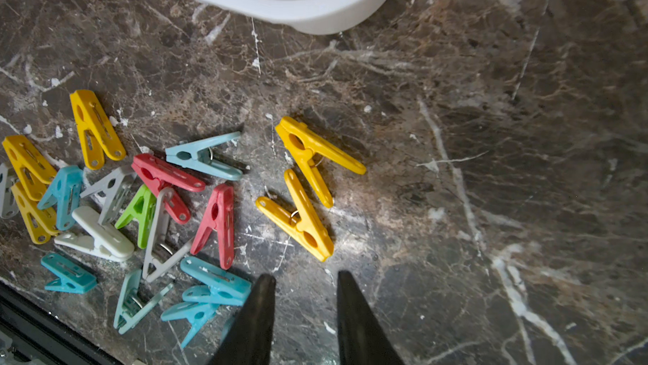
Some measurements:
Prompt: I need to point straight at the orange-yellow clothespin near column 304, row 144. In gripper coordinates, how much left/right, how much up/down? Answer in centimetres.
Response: left by 0.1 cm, then up by 2.8 cm

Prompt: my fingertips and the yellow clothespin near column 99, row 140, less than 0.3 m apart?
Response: yes

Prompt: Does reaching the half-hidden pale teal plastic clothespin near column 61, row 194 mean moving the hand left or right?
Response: left

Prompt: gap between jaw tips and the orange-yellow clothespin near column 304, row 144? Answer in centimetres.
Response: 6.9 cm

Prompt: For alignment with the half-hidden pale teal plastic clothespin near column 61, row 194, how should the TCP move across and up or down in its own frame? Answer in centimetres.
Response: left by 20.4 cm, then down by 3.3 cm

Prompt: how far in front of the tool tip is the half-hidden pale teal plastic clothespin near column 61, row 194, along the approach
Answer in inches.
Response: 3.9 in

